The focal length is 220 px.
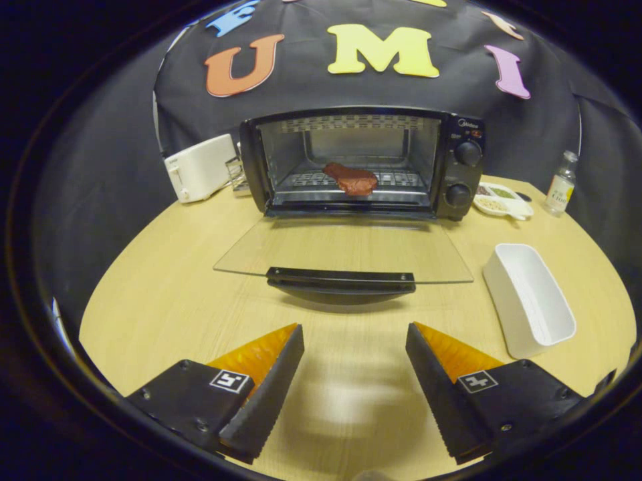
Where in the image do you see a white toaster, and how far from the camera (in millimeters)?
[201,166], 467 millimeters

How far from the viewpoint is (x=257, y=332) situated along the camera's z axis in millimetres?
195

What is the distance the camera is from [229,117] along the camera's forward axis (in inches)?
23.57

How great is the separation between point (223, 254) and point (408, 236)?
28.8 cm

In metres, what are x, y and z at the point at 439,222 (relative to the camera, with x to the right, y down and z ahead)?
(0.197, -0.036, 0.324)

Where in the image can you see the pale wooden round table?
(158,300)

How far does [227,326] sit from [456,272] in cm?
28.1

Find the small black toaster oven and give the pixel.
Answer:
(362, 164)

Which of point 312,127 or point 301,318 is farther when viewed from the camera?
point 312,127

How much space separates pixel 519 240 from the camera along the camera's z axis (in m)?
0.251

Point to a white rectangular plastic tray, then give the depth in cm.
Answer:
(529,300), 15.7 cm

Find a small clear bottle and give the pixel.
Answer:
[560,184]

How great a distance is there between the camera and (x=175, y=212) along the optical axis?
512 mm

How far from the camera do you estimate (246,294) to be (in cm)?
24.1

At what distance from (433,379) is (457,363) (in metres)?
0.016

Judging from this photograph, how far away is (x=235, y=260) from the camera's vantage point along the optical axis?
29.8cm

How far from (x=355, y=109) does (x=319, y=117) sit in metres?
0.050

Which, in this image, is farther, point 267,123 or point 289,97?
point 289,97

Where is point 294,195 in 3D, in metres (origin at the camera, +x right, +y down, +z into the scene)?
(-0.048, -0.090, 0.368)

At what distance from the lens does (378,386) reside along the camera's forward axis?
0.429 ft

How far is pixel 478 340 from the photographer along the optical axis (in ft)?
0.469
